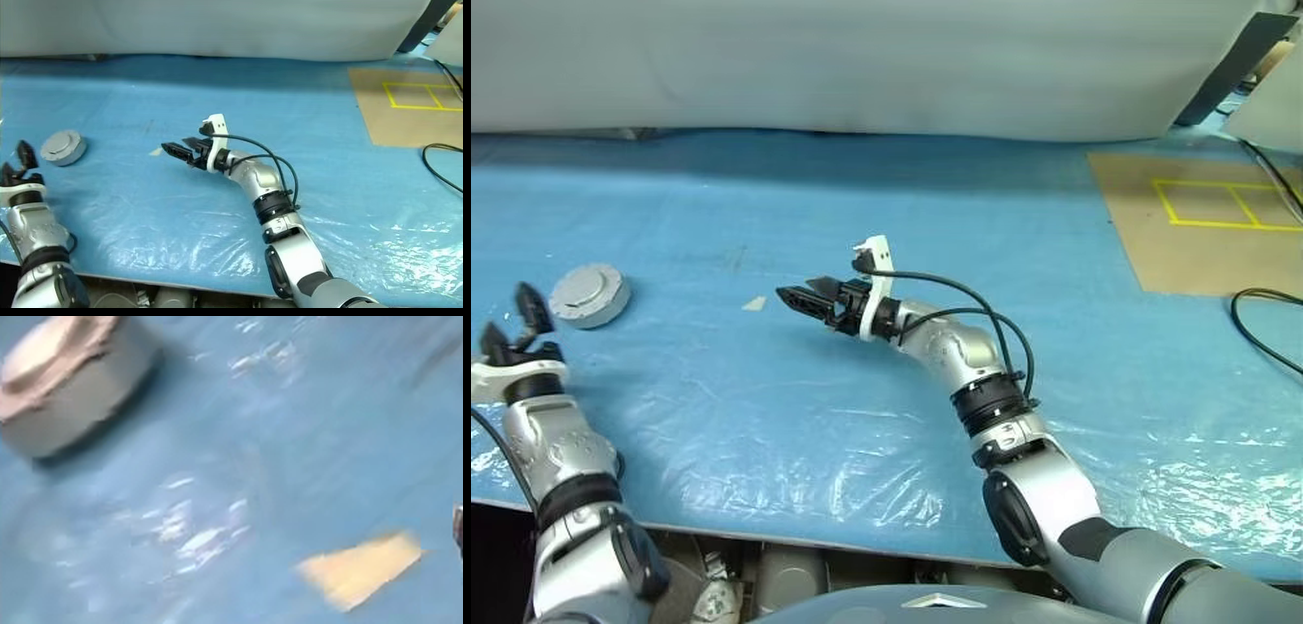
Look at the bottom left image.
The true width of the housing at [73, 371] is 8 centimeters.
